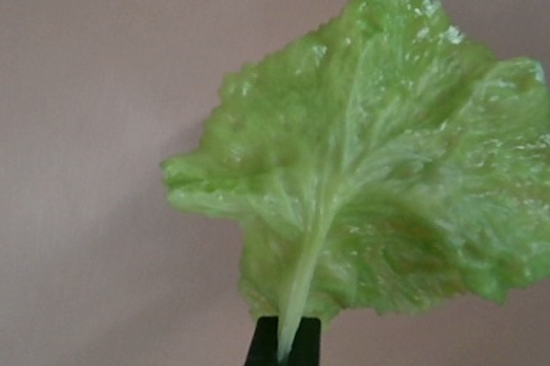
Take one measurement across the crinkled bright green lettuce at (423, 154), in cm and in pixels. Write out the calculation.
Real size: about 10.4 cm
Edge pixels: (241, 271), (543, 79)
Size in pixels = sqrt((543 - 241)^2 + (271 - 79)^2) = 358 px
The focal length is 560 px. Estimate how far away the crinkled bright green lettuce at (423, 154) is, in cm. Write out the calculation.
Distance from the camera = focal length * real size / size in pixels = 560 * 10.4 / 358 = 16.3 cm
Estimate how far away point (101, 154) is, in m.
0.29
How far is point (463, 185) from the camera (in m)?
0.16
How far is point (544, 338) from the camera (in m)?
0.32
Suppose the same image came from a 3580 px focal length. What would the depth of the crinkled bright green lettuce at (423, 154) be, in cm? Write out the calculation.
Distance from the camera = focal length * real size / size in pixels = 3580 * 10.4 / 358 = 104.0 cm
